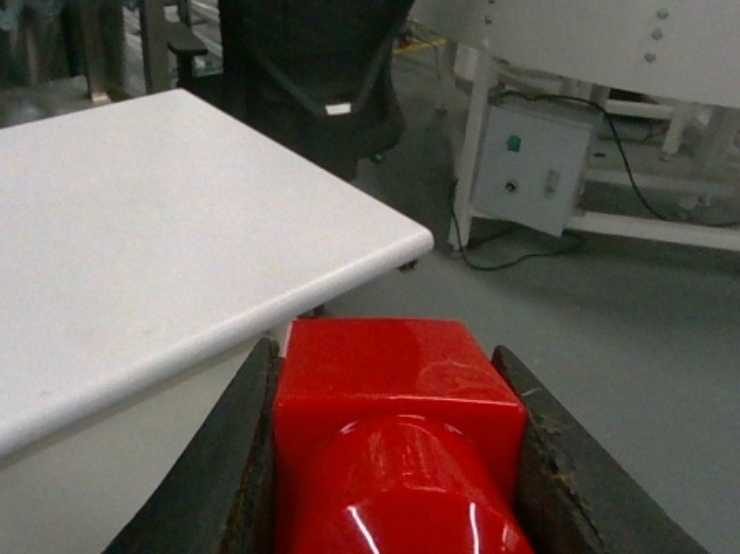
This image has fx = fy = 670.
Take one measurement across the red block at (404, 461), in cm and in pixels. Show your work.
Physical size ≈ 2.8 cm
Edge pixels: (277, 461), (517, 461)
Size in pixels = 517 − 277 = 240 px
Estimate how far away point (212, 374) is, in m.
0.550
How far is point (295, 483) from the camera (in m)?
0.079
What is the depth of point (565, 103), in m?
1.707
